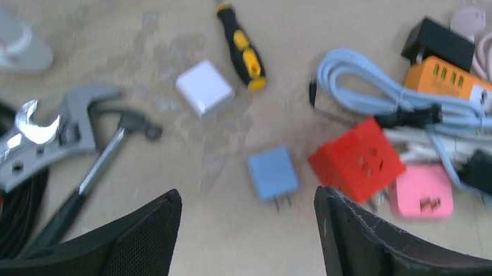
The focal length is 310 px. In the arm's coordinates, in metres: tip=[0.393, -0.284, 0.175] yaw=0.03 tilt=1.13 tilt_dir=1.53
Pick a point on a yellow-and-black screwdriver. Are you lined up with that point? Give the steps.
Yellow-and-black screwdriver: pixel (243, 41)
Spot straight below the gripper: (236, 210)
Offset right in the image ~ 0.000 m
Offset up in the image ~ 0.167 m
Image right, in the arm's axes = (cos(yaw), sin(yaw)) = (cos(0.03), sin(0.03)) = (1.000, 0.030)
Image up, in the arm's axes = (-sin(yaw), cos(yaw)) = (-0.030, 1.000)
Move = offset right * image right + offset up * image up = 0.000 * (1.000, 0.030) + 0.167 * (-0.030, 1.000) = (-0.005, 0.167) m
Goal = tip + move = (0.393, -0.284) + (-0.005, 0.167) = (0.388, -0.117) m
Distance to move = sqrt((-0.005)**2 + 0.167**2) = 0.167 m
Lined up (within 0.02 m)? 0.167 >= 0.02, so no
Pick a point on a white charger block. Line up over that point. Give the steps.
White charger block: pixel (205, 86)
Spot straight below the gripper: (236, 210)
Offset right in the image ~ -0.035 m
Offset up in the image ~ 0.114 m
Image right, in the arm's axes = (cos(yaw), sin(yaw)) = (cos(0.03), sin(0.03)) = (1.000, 0.030)
Image up, in the arm's axes = (-sin(yaw), cos(yaw)) = (-0.030, 1.000)
Move = offset right * image right + offset up * image up = -0.035 * (1.000, 0.030) + 0.114 * (-0.030, 1.000) = (-0.038, 0.113) m
Goal = tip + move = (0.393, -0.284) + (-0.038, 0.113) = (0.355, -0.171) m
Distance to move = sqrt((-0.038)**2 + 0.113**2) = 0.119 m
Lined up already (within 0.02 m)? 0.119 >= 0.02, so no
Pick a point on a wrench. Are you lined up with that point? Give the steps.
Wrench: pixel (42, 136)
Spot straight below the gripper: (236, 210)
Offset right in the image ~ -0.172 m
Offset up in the image ~ 0.059 m
Image right, in the arm's axes = (cos(yaw), sin(yaw)) = (cos(0.03), sin(0.03)) = (1.000, 0.030)
Image up, in the arm's axes = (-sin(yaw), cos(yaw)) = (-0.030, 1.000)
Move = offset right * image right + offset up * image up = -0.172 * (1.000, 0.030) + 0.059 * (-0.030, 1.000) = (-0.174, 0.054) m
Goal = tip + move = (0.393, -0.284) + (-0.174, 0.054) = (0.219, -0.230) m
Distance to move = sqrt((-0.174)**2 + 0.054**2) = 0.182 m
Lined up (within 0.02 m)? 0.182 >= 0.02, so no
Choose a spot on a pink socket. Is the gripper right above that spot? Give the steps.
Pink socket: pixel (422, 191)
Spot straight below the gripper: (236, 210)
Offset right in the image ~ 0.191 m
Offset up in the image ~ 0.020 m
Image right, in the arm's axes = (cos(yaw), sin(yaw)) = (cos(0.03), sin(0.03)) = (1.000, 0.030)
Image up, in the arm's axes = (-sin(yaw), cos(yaw)) = (-0.030, 1.000)
Move = offset right * image right + offset up * image up = 0.191 * (1.000, 0.030) + 0.020 * (-0.030, 1.000) = (0.190, 0.026) m
Goal = tip + move = (0.393, -0.284) + (0.190, 0.026) = (0.583, -0.258) m
Distance to move = sqrt(0.190**2 + 0.026**2) = 0.192 m
Lined up (within 0.02 m)? 0.192 >= 0.02, so no
